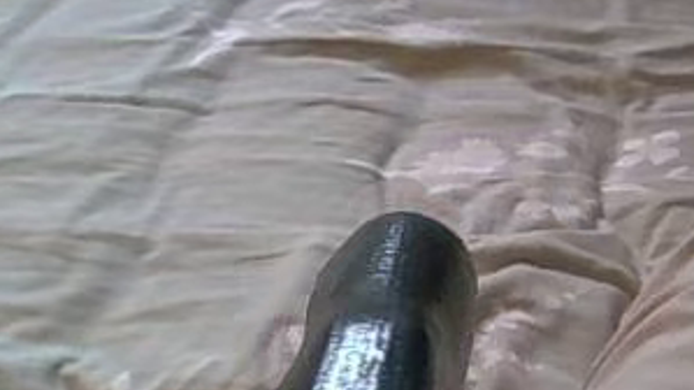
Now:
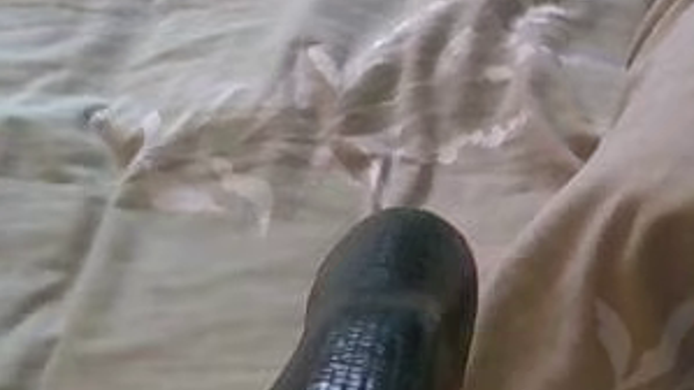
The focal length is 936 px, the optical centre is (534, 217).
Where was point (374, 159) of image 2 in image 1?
out of view
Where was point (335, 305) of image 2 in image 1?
on the gripper
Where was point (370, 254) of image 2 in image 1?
on the gripper
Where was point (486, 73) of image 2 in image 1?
hidden
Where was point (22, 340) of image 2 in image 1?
out of view
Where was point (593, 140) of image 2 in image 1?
out of view
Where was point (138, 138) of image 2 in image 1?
out of view
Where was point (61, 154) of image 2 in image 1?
out of view
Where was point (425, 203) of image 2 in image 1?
out of view
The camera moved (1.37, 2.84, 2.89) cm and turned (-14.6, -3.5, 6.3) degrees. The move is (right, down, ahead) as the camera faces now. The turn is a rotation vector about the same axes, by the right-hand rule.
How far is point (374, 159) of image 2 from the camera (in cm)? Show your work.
Same point in image 1: out of view, so can't triangulate
Estimated depth ≈ 43.4 cm
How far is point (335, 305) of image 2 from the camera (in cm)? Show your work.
Same point in image 1: it moves with the camera, so can't triangulate
Estimated depth ≈ 7.8 cm
